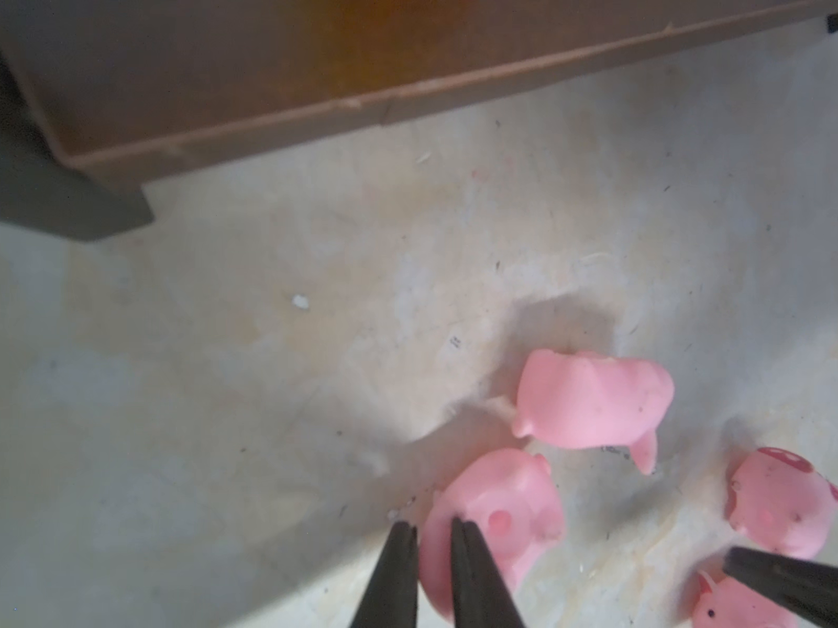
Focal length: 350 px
Fingers up or down in cam image for the pink pig seen at 591,400	up
forward reach from the gripper tips to the pink pig seen at 591,400	13 mm
L/R of the pink pig seen at 591,400 w.r.t. gripper	right
